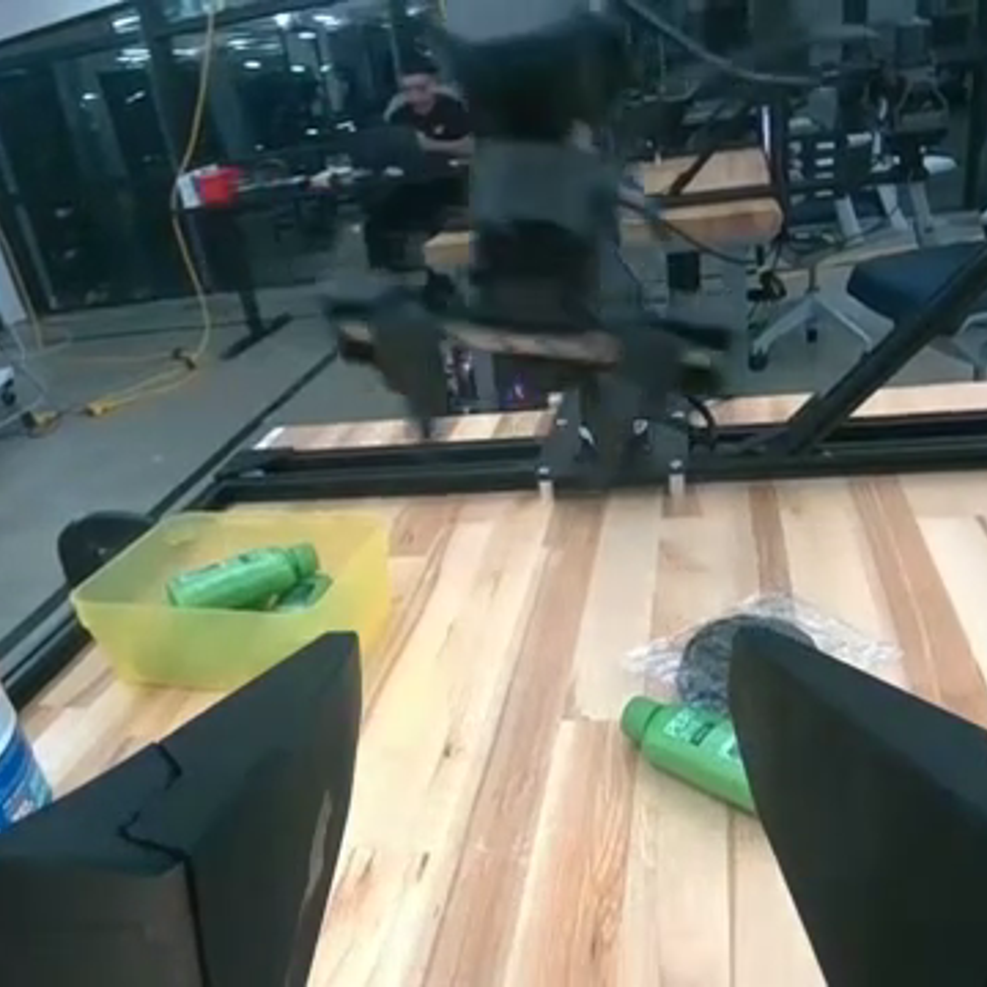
> Work out how far the gripper fingertips are from the green mini bottle @ [684, 738]. In mm, please.
347 mm
